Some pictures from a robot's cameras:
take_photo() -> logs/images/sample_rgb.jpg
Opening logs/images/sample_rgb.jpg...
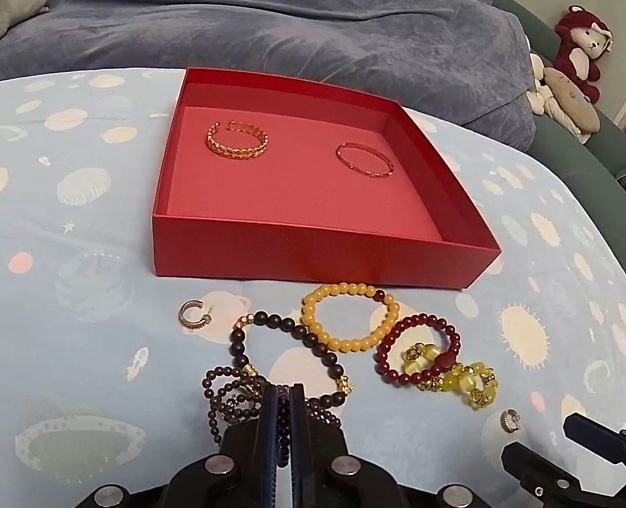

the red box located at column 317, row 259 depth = 0.221m
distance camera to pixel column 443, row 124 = 0.556m
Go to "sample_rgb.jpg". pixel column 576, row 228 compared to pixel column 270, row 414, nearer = pixel column 270, row 414
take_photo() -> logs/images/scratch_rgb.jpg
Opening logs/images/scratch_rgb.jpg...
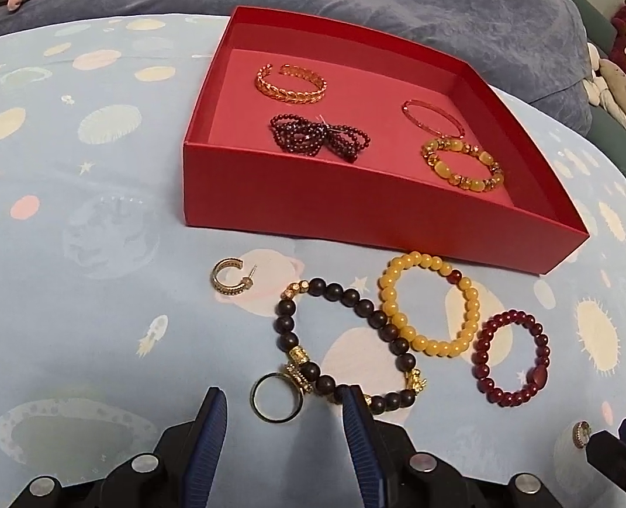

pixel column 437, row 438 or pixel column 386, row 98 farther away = pixel column 386, row 98
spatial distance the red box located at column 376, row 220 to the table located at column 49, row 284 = 0.161m
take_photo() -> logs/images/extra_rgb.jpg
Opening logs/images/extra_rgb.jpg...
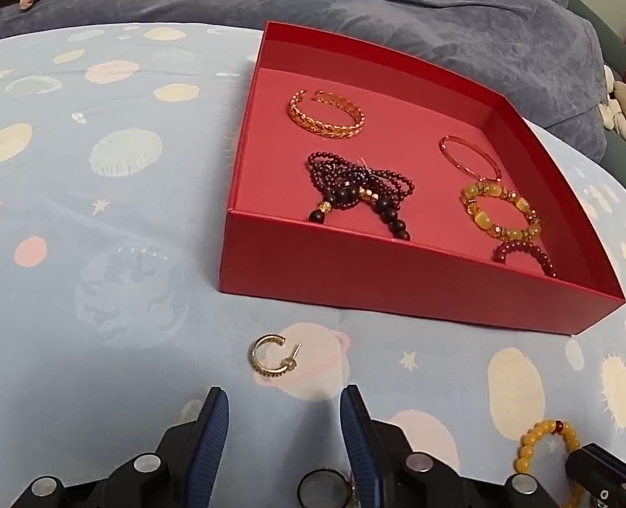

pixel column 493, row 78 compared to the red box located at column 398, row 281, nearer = the red box located at column 398, row 281
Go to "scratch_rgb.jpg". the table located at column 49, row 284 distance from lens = 0.136m
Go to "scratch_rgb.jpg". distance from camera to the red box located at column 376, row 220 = 0.173m
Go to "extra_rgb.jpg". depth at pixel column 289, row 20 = 0.695m
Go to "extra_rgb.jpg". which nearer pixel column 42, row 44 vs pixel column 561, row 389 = pixel column 561, row 389
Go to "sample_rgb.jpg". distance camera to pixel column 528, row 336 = 0.280m
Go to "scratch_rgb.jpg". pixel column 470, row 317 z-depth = 0.183m
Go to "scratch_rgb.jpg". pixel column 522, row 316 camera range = 0.194m
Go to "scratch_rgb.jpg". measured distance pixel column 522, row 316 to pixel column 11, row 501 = 0.281m
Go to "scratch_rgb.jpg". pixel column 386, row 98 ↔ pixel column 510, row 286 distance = 0.200m
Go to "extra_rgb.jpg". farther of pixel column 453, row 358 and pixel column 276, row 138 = pixel column 276, row 138
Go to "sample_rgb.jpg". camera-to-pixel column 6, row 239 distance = 0.190m
